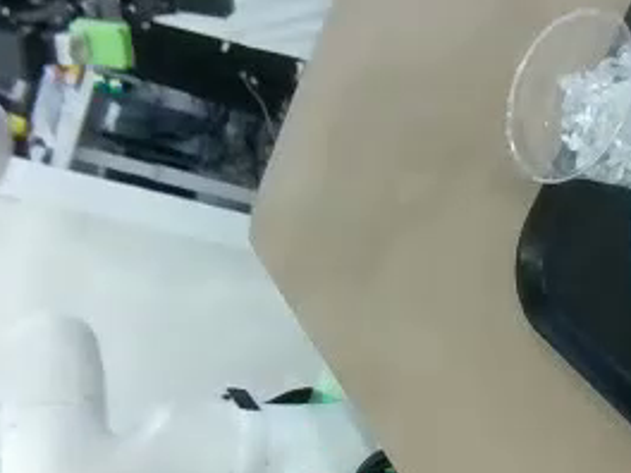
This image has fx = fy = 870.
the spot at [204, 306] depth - 77.5 inches
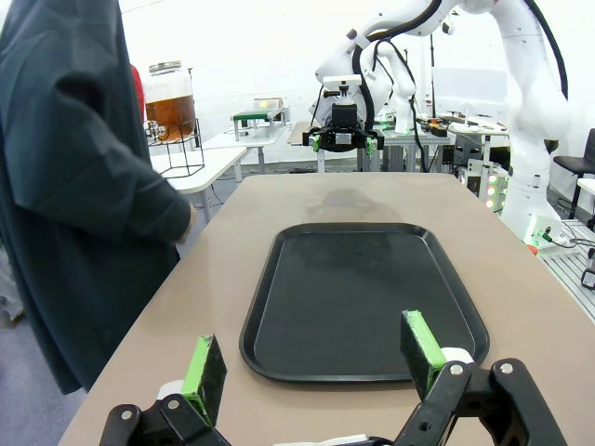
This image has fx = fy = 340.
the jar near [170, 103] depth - 37.0 inches
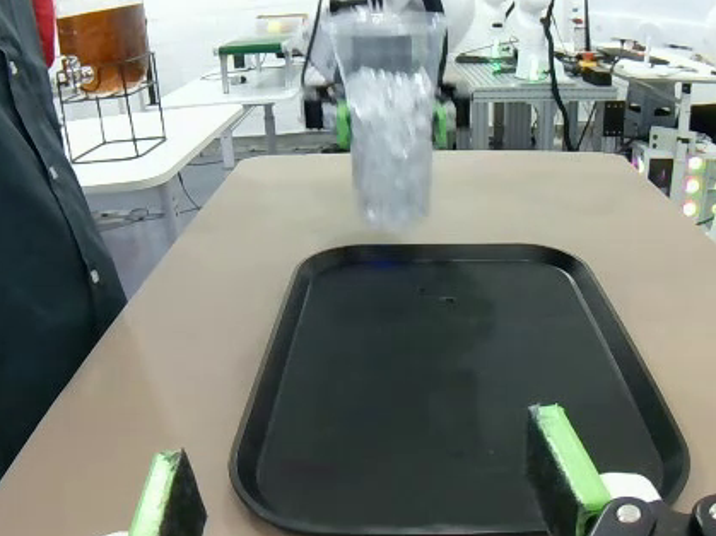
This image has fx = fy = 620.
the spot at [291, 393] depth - 16.4 inches
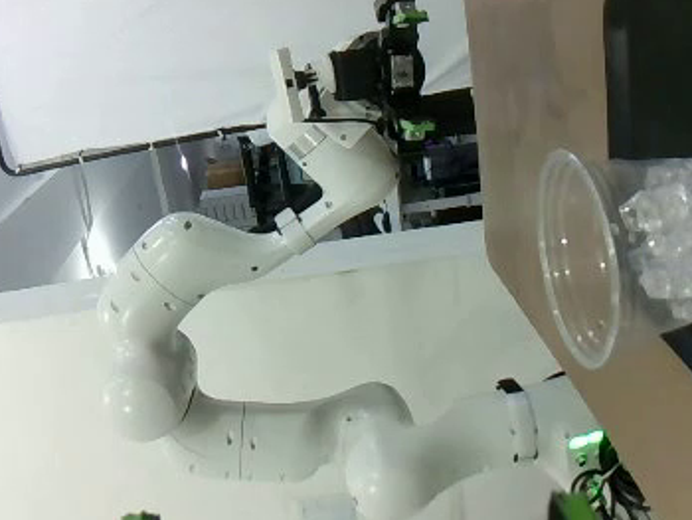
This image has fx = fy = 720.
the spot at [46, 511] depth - 87.9 inches
